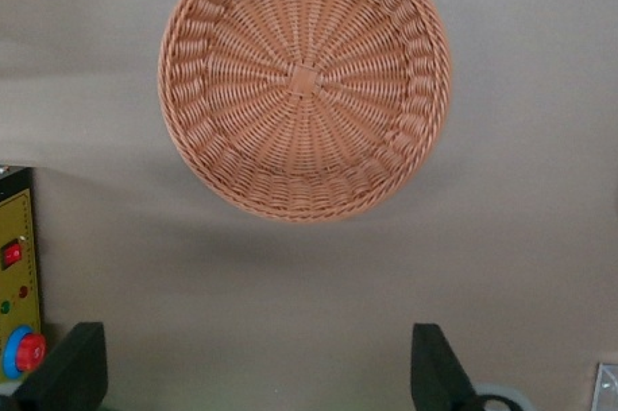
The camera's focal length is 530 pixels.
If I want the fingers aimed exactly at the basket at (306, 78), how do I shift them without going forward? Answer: Right: 0.020 m, then up: 0.077 m.
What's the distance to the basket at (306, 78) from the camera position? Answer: 0.565 m.
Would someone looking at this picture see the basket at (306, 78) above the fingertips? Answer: Yes.
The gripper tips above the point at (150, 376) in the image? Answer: Yes.
